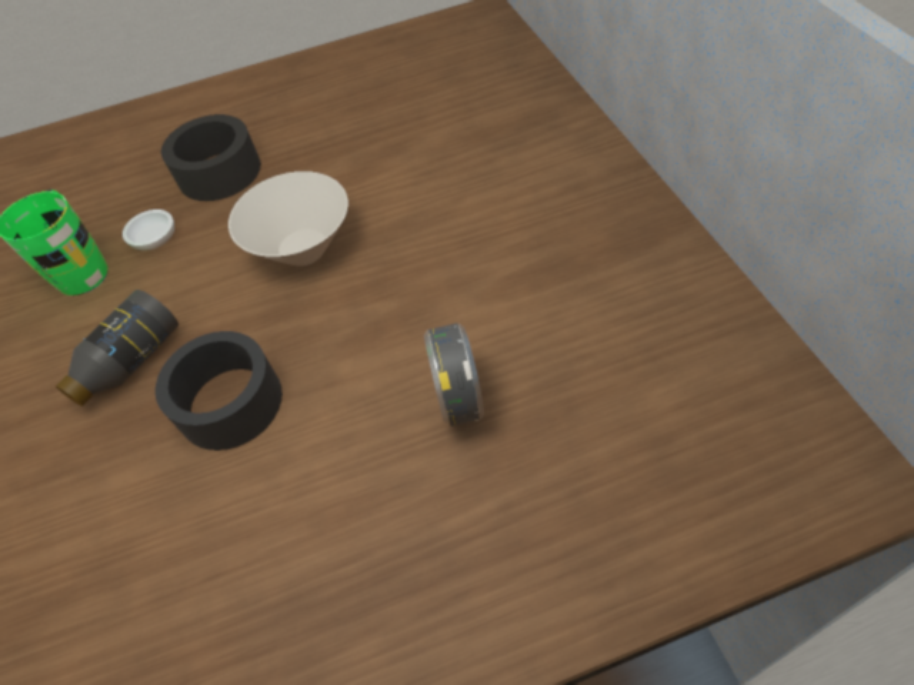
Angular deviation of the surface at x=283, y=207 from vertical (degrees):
35
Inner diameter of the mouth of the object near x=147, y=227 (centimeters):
4.9
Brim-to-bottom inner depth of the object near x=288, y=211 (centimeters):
5.1
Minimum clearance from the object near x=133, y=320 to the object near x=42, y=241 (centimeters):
8.5
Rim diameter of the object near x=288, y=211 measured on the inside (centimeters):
12.2
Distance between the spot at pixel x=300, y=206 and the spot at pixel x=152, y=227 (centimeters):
19.0
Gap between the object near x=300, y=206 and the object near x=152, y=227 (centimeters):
10.7
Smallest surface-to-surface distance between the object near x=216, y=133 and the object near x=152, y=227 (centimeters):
4.0
